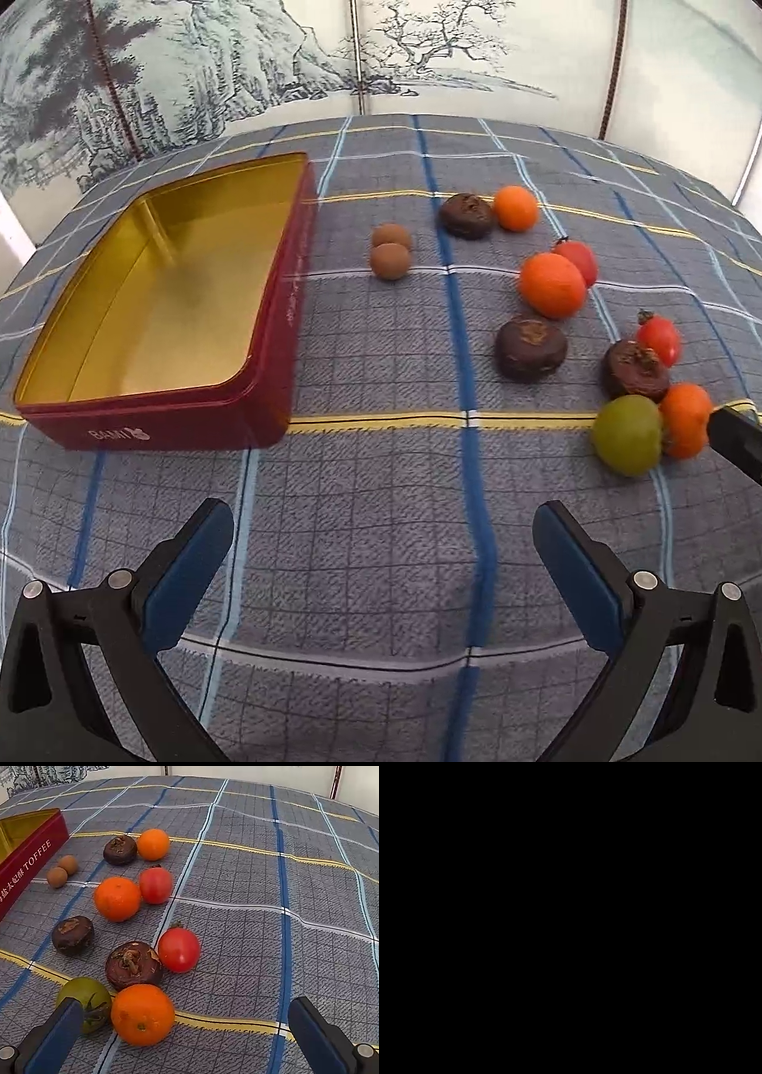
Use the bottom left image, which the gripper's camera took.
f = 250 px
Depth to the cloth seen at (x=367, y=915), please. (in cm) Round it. roughly 22 cm
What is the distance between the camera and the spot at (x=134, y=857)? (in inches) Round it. roughly 11 in
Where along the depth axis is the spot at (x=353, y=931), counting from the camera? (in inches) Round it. roughly 8 in
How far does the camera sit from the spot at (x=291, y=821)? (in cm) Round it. roughly 36 cm
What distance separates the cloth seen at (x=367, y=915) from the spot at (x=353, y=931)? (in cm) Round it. roughly 4 cm
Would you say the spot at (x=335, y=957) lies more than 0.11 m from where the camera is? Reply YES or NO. YES
